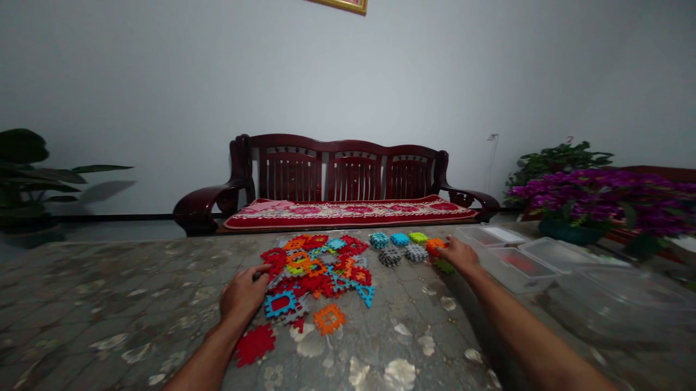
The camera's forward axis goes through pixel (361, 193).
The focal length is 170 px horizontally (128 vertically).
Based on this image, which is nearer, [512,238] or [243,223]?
[512,238]

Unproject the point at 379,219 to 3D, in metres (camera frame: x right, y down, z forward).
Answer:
(0.108, 0.207, 1.020)

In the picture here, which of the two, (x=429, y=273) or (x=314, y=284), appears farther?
(x=429, y=273)

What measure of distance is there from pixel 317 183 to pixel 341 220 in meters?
0.559

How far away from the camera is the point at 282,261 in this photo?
1.467 feet

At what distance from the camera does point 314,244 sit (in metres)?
0.515

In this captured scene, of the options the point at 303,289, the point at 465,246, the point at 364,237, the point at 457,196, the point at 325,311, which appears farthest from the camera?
the point at 457,196

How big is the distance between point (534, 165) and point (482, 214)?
138.6 centimetres

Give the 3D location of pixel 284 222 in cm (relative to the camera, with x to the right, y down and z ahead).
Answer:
(-41.0, 21.1, 91.4)

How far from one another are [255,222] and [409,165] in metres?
1.305

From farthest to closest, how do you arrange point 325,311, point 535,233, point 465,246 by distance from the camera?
point 535,233
point 465,246
point 325,311

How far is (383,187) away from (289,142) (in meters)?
0.888

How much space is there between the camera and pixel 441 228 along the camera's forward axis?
75.1cm

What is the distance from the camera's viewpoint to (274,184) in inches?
50.89

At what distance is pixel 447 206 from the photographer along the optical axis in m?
1.449

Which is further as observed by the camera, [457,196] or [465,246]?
[457,196]

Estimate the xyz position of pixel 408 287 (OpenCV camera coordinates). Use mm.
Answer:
(115, 308, 418)

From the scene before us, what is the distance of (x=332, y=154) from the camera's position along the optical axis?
135.4 centimetres

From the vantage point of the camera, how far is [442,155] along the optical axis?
5.219ft

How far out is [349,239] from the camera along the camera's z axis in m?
0.581

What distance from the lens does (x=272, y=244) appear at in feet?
1.797

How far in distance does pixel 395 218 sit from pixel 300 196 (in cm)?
75.0

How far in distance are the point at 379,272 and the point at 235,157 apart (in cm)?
131.5
